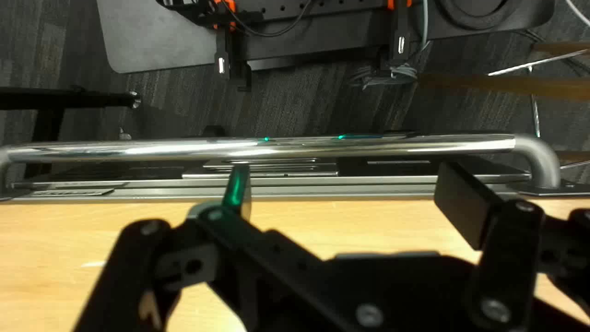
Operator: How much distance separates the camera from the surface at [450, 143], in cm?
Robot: 37.2 cm.
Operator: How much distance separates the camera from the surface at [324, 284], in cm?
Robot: 7.3 cm.
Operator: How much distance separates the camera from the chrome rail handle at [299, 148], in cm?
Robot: 36.6 cm.
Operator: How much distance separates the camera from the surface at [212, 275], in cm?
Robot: 11.6 cm.
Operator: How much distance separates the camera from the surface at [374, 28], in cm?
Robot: 43.9 cm.
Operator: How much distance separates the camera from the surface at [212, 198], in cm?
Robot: 36.5 cm.
